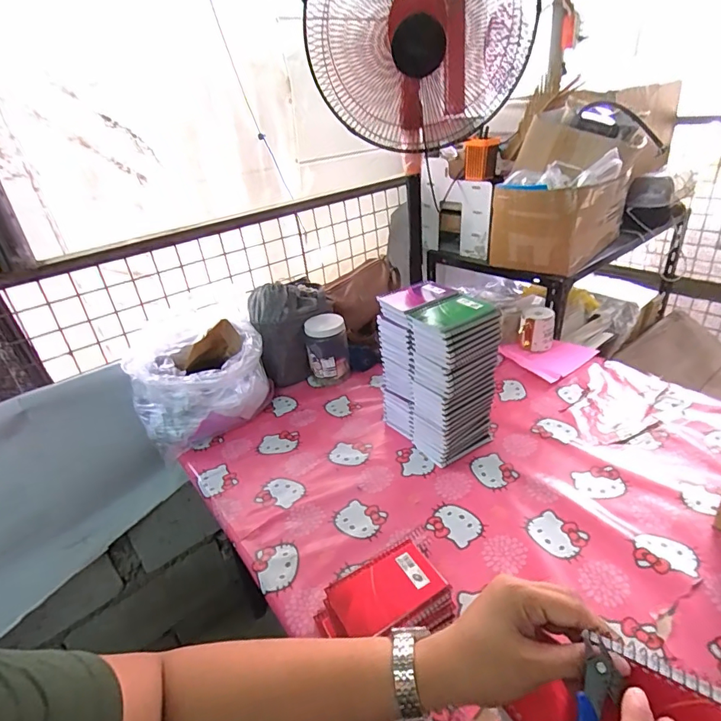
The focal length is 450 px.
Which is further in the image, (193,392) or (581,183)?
(581,183)

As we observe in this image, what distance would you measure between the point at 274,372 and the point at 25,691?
2.855 ft

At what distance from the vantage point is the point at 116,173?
1.64 metres

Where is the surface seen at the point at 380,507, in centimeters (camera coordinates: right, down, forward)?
(3.4, 25.0, 77.1)

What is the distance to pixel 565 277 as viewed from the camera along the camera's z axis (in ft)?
3.73

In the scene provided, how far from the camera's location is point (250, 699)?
0.32 meters

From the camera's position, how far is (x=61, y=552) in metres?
0.97

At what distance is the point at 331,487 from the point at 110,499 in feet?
1.83

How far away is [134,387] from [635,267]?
1845mm

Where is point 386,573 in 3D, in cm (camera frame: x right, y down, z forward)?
(3.4, 27.3, 57.8)

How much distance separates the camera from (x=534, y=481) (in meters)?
0.78

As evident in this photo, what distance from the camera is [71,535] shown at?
0.98 metres

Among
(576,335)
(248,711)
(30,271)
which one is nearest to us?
(248,711)

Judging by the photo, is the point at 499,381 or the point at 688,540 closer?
the point at 688,540

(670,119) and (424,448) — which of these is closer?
(424,448)

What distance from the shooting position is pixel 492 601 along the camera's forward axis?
314mm

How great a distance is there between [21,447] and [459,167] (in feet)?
4.13

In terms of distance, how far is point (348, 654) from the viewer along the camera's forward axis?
333 mm

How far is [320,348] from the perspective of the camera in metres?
1.08

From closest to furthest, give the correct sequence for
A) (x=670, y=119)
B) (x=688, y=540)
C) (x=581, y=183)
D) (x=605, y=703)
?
1. (x=605, y=703)
2. (x=688, y=540)
3. (x=581, y=183)
4. (x=670, y=119)

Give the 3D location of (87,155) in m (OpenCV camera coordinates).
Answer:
(-0.952, -0.713, 1.575)

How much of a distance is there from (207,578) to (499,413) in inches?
35.43

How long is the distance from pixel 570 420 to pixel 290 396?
0.63 m
